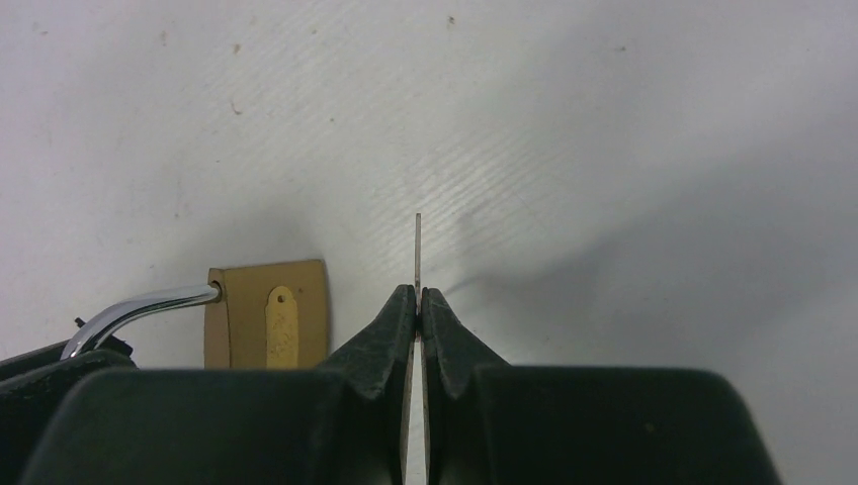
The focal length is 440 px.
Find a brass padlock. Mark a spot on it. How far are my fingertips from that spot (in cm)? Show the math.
Where the fingertips would meet: at (416, 295), depth ≈ 14.9 cm
Brass padlock: at (266, 318), depth ≈ 18.3 cm
Forward = object depth − fingertip depth = 18.3 − 14.9 = 3.4 cm
Right of the fingertips ≈ -6.3 cm
Down from the fingertips ≈ 1.4 cm
Total distance = √(forward² + right² + down²) = √(3.4² + (-6.3)² + 1.4²) = 7.3 cm
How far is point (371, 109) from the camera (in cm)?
19.4
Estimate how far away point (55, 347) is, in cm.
13.0
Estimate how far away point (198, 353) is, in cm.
23.3
